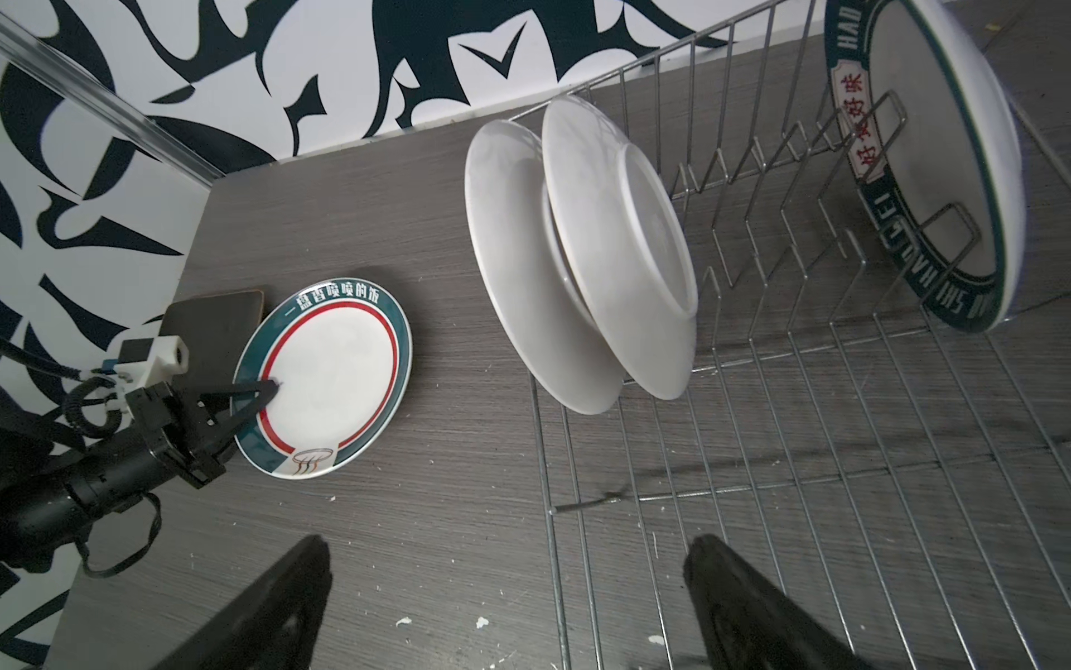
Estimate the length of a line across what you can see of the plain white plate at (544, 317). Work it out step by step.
Actual size ≈ 17.0 cm
Edge pixels: (481, 128), (585, 413)
Apparent size = √((585 − 481)² + (413 − 128)²) = 303 px
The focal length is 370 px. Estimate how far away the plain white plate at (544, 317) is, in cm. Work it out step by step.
Distance from the camera = focal length × actual size ÷ apparent size = 370 × 17.0 ÷ 303 = 20.8 cm
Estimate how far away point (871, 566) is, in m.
0.237
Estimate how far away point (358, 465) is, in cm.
39.4
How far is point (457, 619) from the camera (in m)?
0.316
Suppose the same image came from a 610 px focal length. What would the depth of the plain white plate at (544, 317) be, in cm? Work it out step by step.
Distance from the camera = focal length × actual size ÷ apparent size = 610 × 17.0 ÷ 303 = 34.2 cm
